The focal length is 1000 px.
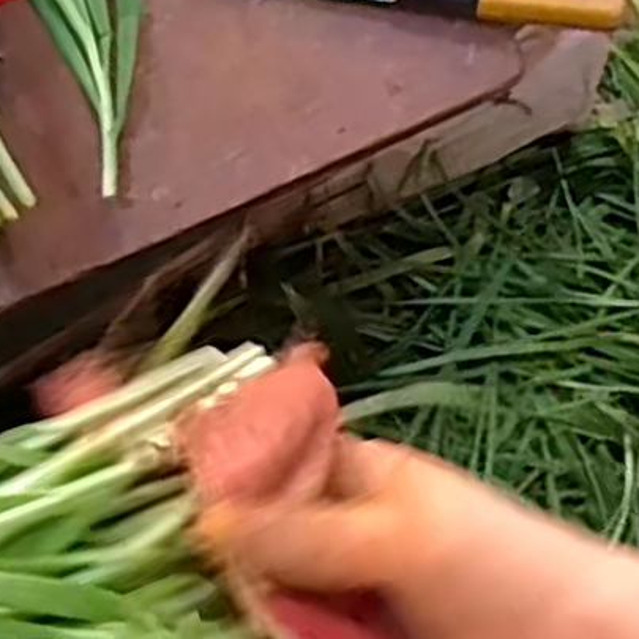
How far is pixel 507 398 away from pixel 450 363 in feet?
0.144

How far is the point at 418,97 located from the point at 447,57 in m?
0.024

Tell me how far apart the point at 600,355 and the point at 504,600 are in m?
0.419

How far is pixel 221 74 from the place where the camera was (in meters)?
0.443

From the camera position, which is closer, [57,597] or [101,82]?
[57,597]

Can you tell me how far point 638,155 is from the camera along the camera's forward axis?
2.408 ft

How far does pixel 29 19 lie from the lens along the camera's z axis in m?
0.452

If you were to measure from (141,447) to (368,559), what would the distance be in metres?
0.078

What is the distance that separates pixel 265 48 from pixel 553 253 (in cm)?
32.3

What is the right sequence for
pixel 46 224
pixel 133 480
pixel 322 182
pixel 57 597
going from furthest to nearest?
pixel 322 182
pixel 46 224
pixel 133 480
pixel 57 597

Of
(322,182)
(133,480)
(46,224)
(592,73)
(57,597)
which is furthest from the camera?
(592,73)

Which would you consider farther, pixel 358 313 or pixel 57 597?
pixel 358 313

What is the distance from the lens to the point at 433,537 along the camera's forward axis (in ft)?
0.956

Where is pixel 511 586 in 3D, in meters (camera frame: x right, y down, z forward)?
(0.055, 0.076, 0.287)

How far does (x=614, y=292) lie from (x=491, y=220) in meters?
0.100

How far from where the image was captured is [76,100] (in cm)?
44.1

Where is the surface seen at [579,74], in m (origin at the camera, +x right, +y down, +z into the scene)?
(0.179, -0.168, 0.682)

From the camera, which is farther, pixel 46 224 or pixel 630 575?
pixel 46 224

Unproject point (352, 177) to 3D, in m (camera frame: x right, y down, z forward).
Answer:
(0.021, -0.089, 0.626)

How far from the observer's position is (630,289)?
0.705 meters

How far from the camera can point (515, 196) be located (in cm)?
72.5

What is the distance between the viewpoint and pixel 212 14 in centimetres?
44.8

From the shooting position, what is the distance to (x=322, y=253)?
658mm
